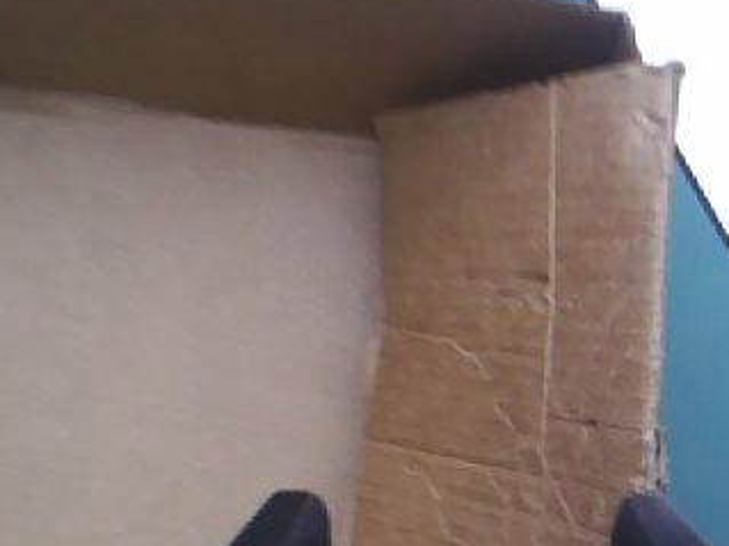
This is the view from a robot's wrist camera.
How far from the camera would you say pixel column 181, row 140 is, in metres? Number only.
0.309

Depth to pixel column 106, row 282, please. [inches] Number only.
12.1

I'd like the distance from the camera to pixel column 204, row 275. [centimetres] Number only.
30.4

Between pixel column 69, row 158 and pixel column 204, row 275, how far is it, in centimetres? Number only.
4.8

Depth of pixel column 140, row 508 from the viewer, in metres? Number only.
0.299

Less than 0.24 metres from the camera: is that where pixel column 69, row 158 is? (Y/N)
N

